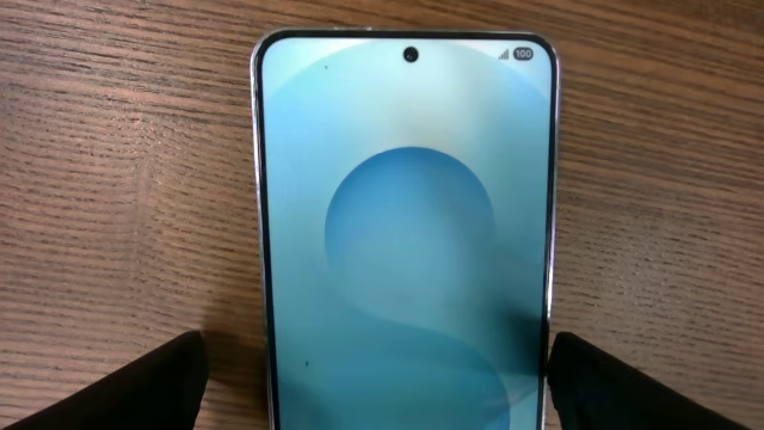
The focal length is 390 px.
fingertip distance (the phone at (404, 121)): 2.2 in.
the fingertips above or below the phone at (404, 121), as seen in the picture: Below.
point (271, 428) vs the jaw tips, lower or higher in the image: Lower.
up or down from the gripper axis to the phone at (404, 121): Up.
